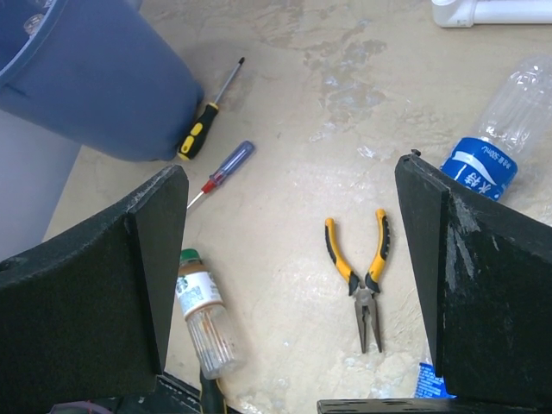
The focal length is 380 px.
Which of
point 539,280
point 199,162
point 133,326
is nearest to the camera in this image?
point 539,280

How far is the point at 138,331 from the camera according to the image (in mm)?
101

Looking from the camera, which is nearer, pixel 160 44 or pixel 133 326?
pixel 133 326

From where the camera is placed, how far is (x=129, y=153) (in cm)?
53.7

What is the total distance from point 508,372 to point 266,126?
0.483 meters

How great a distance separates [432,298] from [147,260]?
3.21 inches

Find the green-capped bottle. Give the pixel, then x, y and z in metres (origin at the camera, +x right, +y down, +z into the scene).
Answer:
(204, 315), at (-0.084, 0.128, 0.441)

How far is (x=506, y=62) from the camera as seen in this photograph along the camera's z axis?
16.02 inches

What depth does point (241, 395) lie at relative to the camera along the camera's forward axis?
1.408 feet

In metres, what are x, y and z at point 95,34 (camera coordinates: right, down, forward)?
(-0.198, -0.189, 0.412)

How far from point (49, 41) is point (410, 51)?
16.02 inches

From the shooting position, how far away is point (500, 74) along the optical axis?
16.01 inches

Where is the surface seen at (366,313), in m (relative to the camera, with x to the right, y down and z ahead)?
(0.097, 0.115, 0.399)

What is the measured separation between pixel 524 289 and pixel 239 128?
1.673 feet

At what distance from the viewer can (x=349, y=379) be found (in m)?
0.391

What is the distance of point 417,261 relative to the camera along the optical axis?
0.117 m

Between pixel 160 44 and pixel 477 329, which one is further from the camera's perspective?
pixel 160 44

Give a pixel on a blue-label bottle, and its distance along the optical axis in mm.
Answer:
(506, 129), 346 mm

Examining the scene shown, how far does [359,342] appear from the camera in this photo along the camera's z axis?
0.397 meters
